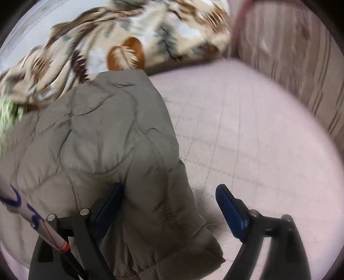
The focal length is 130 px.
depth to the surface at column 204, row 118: 213 millimeters
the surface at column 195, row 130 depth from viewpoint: 201 millimeters
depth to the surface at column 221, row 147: 177 millimeters
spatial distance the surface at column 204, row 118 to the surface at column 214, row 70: 224 millimeters
